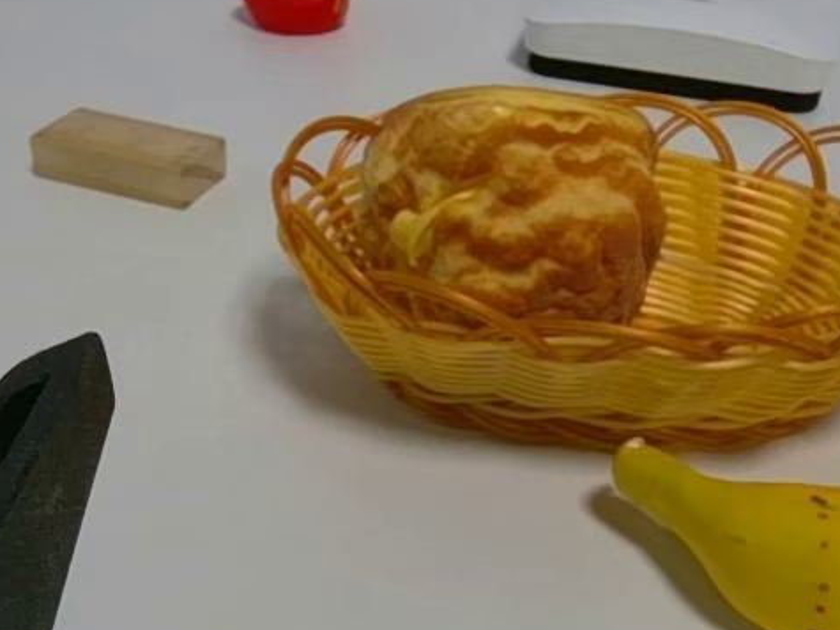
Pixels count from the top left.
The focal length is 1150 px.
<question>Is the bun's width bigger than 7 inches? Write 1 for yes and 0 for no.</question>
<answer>0</answer>
